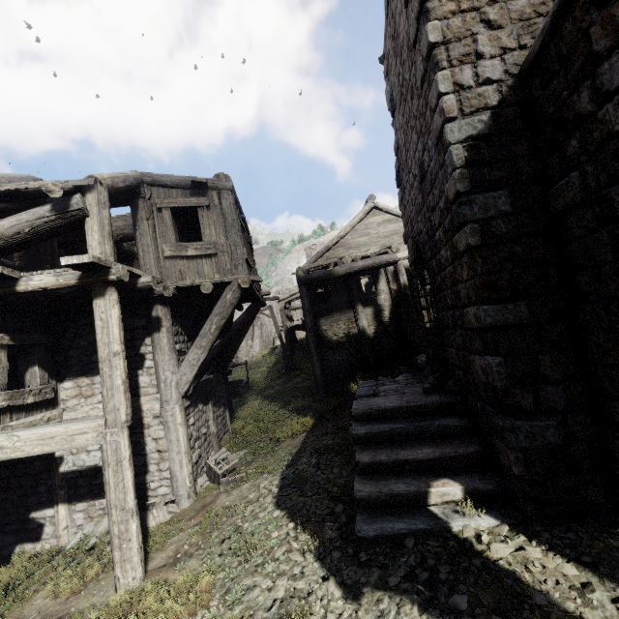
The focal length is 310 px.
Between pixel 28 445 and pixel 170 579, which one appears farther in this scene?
pixel 28 445

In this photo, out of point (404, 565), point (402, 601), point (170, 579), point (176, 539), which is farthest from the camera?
point (176, 539)

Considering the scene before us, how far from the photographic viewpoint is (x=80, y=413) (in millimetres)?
7289

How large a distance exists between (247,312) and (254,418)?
14.4 ft

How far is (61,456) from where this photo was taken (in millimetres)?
7145

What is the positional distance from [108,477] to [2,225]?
473 centimetres

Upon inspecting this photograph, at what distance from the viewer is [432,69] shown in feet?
16.7

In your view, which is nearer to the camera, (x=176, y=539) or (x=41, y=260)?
(x=176, y=539)

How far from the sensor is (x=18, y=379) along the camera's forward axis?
7.36 m

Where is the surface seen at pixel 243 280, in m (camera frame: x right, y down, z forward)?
(-1.70, -0.76, 7.93)

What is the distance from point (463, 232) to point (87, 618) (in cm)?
792

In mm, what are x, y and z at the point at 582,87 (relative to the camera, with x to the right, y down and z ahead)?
(3133, -2545, 3549)

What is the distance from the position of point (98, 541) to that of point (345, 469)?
5.45 m

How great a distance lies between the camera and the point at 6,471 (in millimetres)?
7102

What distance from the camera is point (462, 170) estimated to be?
4715 mm

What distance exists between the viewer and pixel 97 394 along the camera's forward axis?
7.44 meters

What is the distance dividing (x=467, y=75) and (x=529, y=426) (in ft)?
17.5

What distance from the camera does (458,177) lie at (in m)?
4.71

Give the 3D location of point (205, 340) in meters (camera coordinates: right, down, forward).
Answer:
(-2.63, 0.80, 7.83)

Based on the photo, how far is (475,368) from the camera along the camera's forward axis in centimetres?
522

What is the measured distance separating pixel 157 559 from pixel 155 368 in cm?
382

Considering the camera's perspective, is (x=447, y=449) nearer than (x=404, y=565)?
No

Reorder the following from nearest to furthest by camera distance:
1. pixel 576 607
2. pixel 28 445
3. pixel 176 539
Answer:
pixel 576 607 < pixel 28 445 < pixel 176 539
